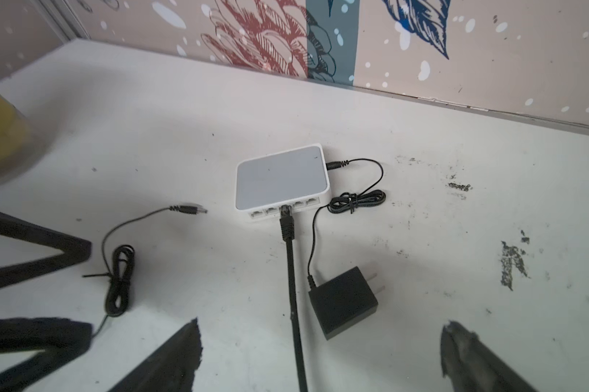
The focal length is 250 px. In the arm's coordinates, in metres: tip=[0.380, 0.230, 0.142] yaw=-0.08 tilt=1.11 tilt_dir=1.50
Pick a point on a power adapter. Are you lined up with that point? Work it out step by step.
Power adapter: pixel (342, 302)
Spot straight below the gripper: (320, 363)
Offset right in the image ≈ 0.018 m
Offset up in the image ≈ 0.038 m
Image right, in the arm's axes = (cos(yaw), sin(yaw)) = (cos(-0.08), sin(-0.08)) = (0.997, -0.080)
Image up, in the arm's axes = (-sin(yaw), cos(yaw)) = (0.080, 0.997)
Move = offset right * image right + offset up * image up = 0.018 * (0.997, -0.080) + 0.038 * (0.080, 0.997) = (0.021, 0.036) m
Goal = tip + move = (0.380, 0.230) + (0.021, 0.036) = (0.401, 0.266) m
Distance to move = sqrt(0.021^2 + 0.036^2) = 0.042 m
Lined up (within 0.02 m)? 0.042 >= 0.02, so no
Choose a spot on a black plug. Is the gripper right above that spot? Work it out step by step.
Black plug: pixel (286, 217)
Spot straight below the gripper: (320, 363)
Offset right in the image ≈ -0.035 m
Offset up in the image ≈ 0.117 m
Image right, in the arm's axes = (cos(yaw), sin(yaw)) = (cos(-0.08), sin(-0.08)) = (0.997, -0.080)
Image up, in the arm's axes = (-sin(yaw), cos(yaw)) = (0.080, 0.997)
Move = offset right * image right + offset up * image up = -0.035 * (0.997, -0.080) + 0.117 * (0.080, 0.997) = (-0.026, 0.119) m
Goal = tip + move = (0.380, 0.230) + (-0.026, 0.119) = (0.354, 0.349) m
Distance to move = sqrt((-0.026)^2 + 0.119^2) = 0.122 m
Lined up (within 0.02 m)? 0.122 >= 0.02, so no
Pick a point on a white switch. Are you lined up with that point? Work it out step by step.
White switch: pixel (283, 180)
Spot straight below the gripper: (320, 363)
Offset right in the image ≈ -0.042 m
Offset up in the image ≈ 0.155 m
Image right, in the arm's axes = (cos(yaw), sin(yaw)) = (cos(-0.08), sin(-0.08)) = (0.997, -0.080)
Image up, in the arm's axes = (-sin(yaw), cos(yaw)) = (0.080, 0.997)
Move = offset right * image right + offset up * image up = -0.042 * (0.997, -0.080) + 0.155 * (0.080, 0.997) = (-0.029, 0.158) m
Goal = tip + move = (0.380, 0.230) + (-0.029, 0.158) = (0.351, 0.388) m
Distance to move = sqrt((-0.029)^2 + 0.158^2) = 0.161 m
Lined up (within 0.02 m)? 0.161 >= 0.02, so no
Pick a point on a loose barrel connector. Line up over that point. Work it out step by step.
Loose barrel connector: pixel (188, 209)
Spot straight below the gripper: (320, 363)
Offset right in the image ≈ -0.145 m
Offset up in the image ≈ 0.133 m
Image right, in the arm's axes = (cos(yaw), sin(yaw)) = (cos(-0.08), sin(-0.08)) = (0.997, -0.080)
Image up, in the arm's axes = (-sin(yaw), cos(yaw)) = (0.080, 0.997)
Move = offset right * image right + offset up * image up = -0.145 * (0.997, -0.080) + 0.133 * (0.080, 0.997) = (-0.134, 0.144) m
Goal = tip + move = (0.380, 0.230) + (-0.134, 0.144) = (0.246, 0.374) m
Distance to move = sqrt((-0.134)^2 + 0.144^2) = 0.197 m
Lined up before the move (within 0.02 m)? 0.197 >= 0.02, so no
